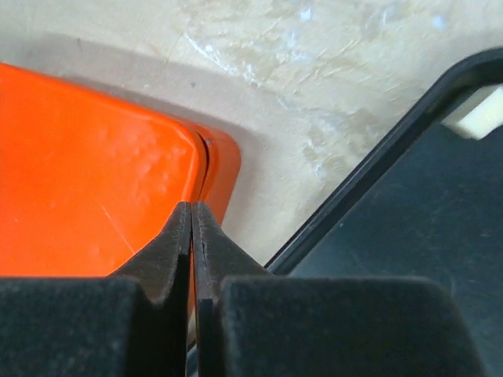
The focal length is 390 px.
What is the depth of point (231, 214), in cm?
26.9
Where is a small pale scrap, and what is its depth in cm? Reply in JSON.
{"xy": [490, 108], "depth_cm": 19.4}
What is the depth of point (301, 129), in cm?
25.2
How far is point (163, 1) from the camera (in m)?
0.285
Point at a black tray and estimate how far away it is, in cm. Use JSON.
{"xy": [445, 212], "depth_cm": 22.4}
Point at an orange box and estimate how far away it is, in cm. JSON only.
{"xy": [76, 166], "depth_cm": 23.3}
